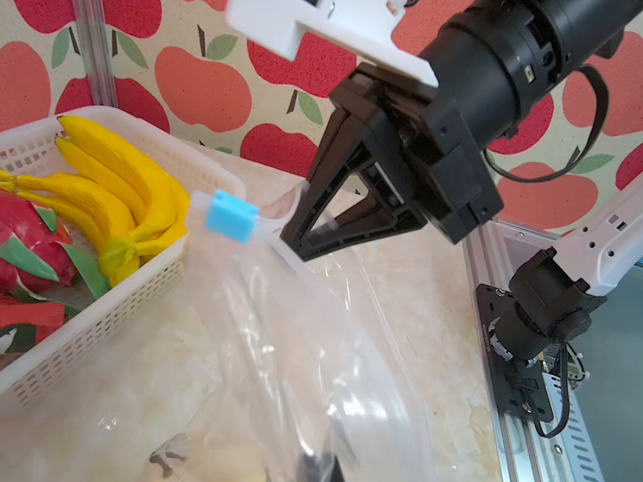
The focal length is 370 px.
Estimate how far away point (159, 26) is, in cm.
63.6
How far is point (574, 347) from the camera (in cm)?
55.5
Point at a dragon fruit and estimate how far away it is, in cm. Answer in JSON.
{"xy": [11, 234], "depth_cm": 35.2}
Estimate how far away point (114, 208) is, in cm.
43.1
